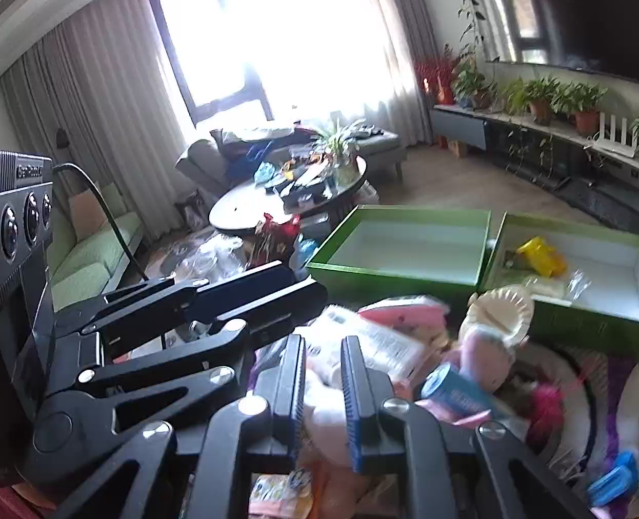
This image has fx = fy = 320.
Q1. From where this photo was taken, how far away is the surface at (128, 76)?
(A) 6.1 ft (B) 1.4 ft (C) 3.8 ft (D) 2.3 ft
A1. A

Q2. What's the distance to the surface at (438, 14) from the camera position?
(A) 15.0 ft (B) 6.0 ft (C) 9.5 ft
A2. B

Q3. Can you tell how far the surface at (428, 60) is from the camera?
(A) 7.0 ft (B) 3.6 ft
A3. A

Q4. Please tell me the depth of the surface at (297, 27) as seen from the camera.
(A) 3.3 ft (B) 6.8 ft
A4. B

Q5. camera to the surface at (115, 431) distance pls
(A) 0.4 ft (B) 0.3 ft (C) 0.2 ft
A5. C

